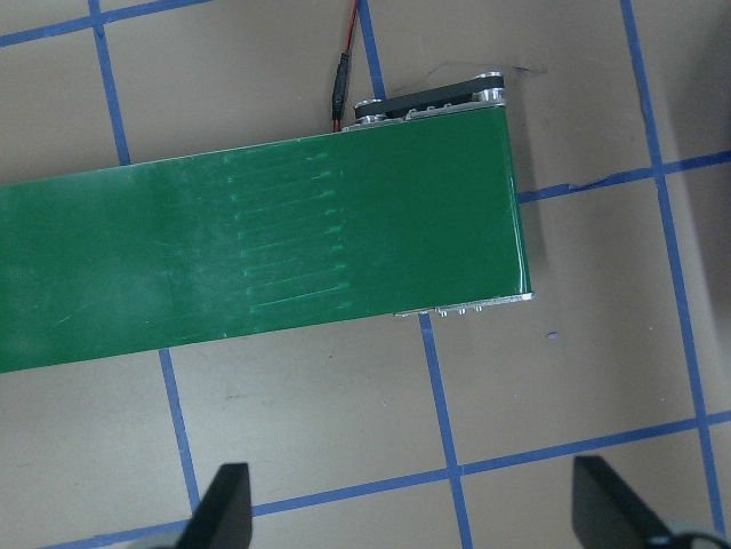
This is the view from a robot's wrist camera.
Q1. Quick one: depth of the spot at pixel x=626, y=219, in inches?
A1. 19.1 inches

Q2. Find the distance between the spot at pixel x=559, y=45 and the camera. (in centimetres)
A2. 48.0 centimetres

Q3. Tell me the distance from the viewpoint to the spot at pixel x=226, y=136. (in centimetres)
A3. 48.4 centimetres

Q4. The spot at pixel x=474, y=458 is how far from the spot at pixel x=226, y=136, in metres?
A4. 0.376 metres

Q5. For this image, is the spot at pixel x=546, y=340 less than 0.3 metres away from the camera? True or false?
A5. false

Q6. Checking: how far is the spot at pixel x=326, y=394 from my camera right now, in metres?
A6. 0.492 metres

